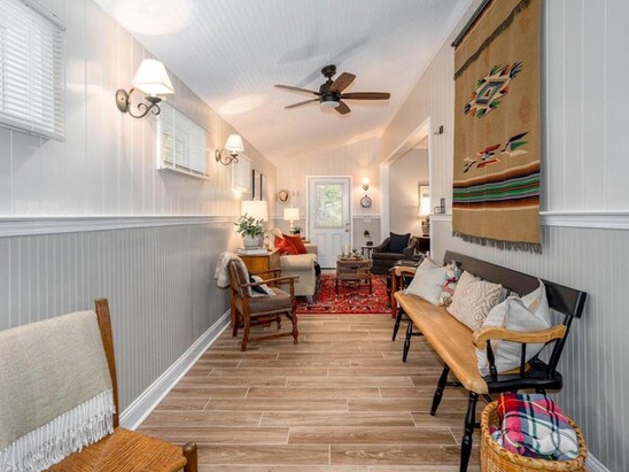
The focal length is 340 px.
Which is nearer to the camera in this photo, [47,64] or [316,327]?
[47,64]

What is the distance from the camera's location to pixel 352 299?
5.13 m

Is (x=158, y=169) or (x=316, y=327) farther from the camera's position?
(x=316, y=327)

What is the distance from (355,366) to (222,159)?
2.66m

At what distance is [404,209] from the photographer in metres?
7.98

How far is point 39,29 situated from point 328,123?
183 inches

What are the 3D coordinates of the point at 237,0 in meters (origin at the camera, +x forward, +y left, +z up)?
(2.11, 0.48, 1.45)

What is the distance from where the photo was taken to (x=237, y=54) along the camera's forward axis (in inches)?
107

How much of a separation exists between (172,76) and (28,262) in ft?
6.32

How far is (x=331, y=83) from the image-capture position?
3439mm

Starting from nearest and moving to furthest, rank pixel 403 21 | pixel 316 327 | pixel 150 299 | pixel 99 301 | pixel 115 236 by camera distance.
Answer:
pixel 99 301 → pixel 115 236 → pixel 150 299 → pixel 403 21 → pixel 316 327

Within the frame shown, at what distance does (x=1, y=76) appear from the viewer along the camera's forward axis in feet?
4.09

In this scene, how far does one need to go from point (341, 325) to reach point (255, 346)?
1.08 m

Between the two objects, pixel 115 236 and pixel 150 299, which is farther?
pixel 150 299

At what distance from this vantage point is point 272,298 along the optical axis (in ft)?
11.0

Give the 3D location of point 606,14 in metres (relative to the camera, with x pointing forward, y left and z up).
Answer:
(1.46, -1.22, 0.92)

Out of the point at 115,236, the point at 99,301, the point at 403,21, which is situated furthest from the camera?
the point at 403,21

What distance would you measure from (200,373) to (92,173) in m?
1.75

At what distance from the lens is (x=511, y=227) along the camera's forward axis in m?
2.10

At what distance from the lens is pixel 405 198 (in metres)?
7.99

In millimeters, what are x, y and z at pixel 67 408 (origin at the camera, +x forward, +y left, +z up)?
(1208, 889, -618)

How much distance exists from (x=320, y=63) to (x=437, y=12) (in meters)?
1.09

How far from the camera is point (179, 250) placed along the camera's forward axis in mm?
2813
